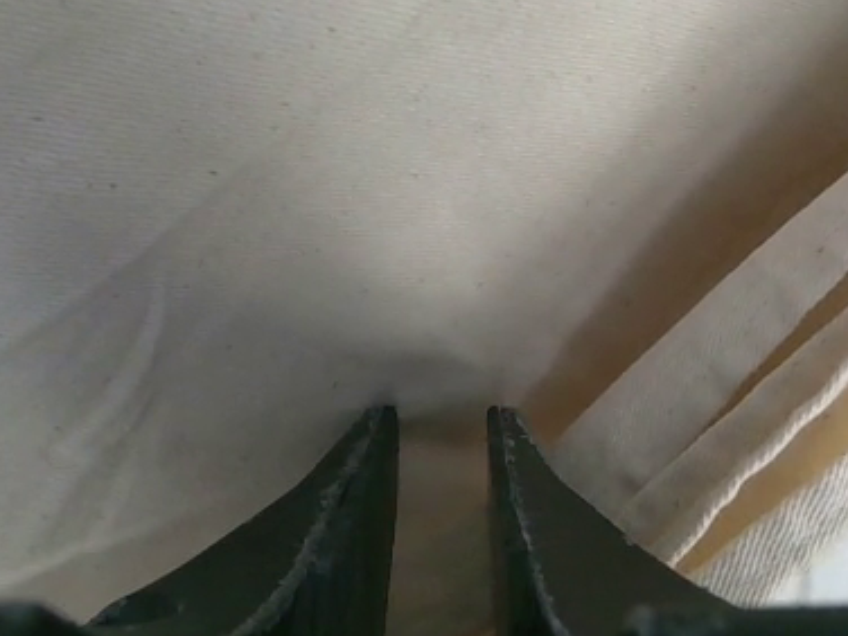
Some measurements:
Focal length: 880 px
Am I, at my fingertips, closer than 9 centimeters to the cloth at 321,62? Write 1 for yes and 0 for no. 1
